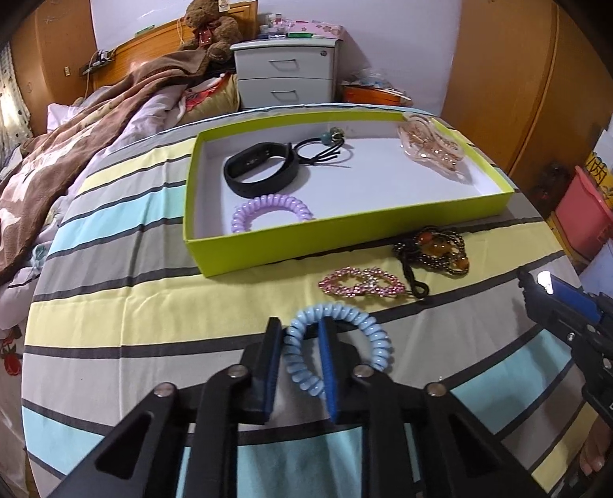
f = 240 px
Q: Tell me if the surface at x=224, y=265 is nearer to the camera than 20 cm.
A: yes
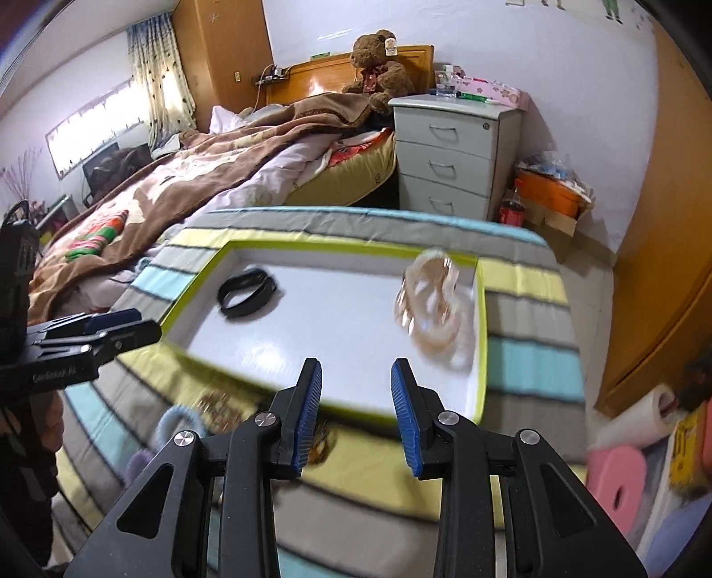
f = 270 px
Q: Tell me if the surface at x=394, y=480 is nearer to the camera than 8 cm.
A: no
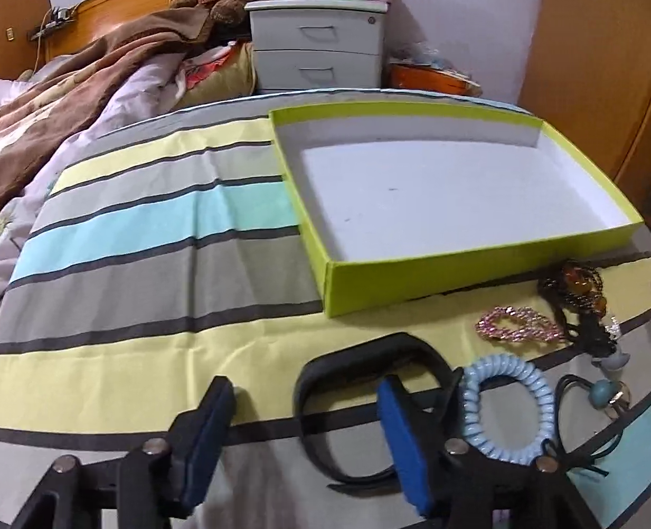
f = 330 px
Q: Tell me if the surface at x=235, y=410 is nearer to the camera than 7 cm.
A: no
